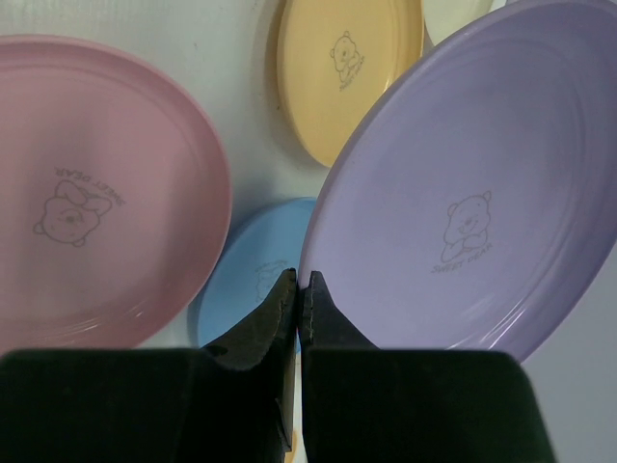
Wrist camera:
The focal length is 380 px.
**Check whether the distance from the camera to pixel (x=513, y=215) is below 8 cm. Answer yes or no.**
no

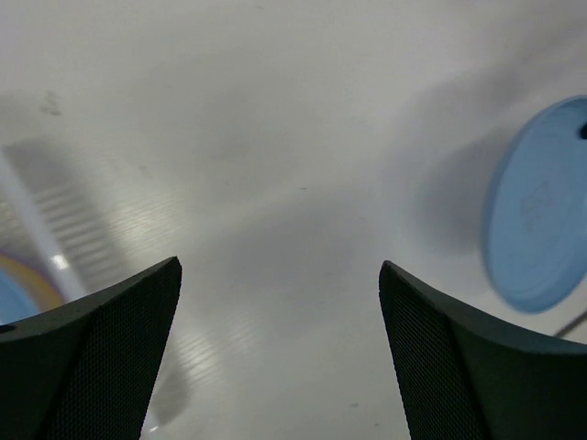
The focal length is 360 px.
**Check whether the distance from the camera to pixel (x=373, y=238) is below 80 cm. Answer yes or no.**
yes

